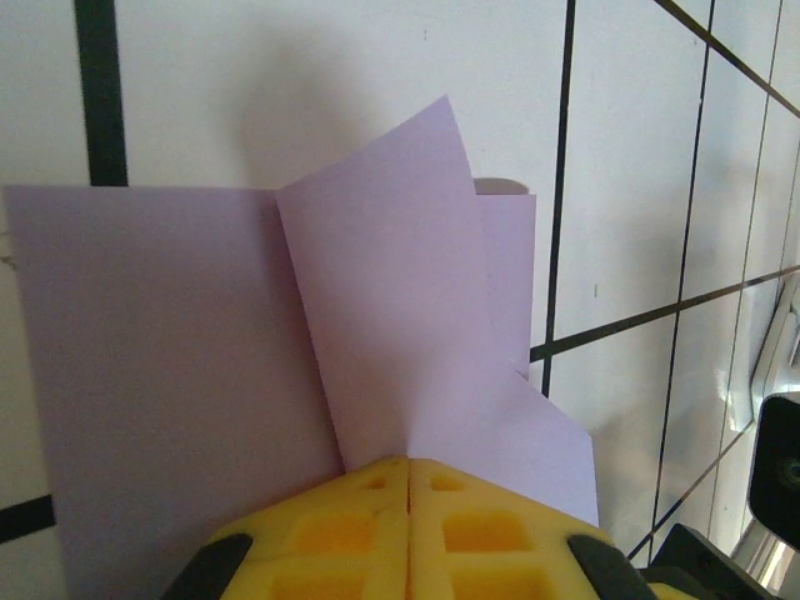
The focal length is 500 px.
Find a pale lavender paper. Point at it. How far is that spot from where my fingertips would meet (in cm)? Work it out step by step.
Where the fingertips would meet: at (405, 483), depth ~ 9.4 cm
Pale lavender paper: at (184, 419), depth ~ 6.6 cm
Forward = object depth - fingertip depth = 6.6 - 9.4 = -2.8 cm
Right of the fingertips ~ -3.0 cm
Down from the fingertips ~ -1.9 cm
Straight-line distance = sqrt(forward**2 + right**2 + down**2) = sqrt((-2.8)**2 + (-3.0)**2 + (-1.9)**2) = 4.5 cm
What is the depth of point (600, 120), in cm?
13.3
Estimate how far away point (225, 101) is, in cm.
6.4
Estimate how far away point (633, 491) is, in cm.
19.1
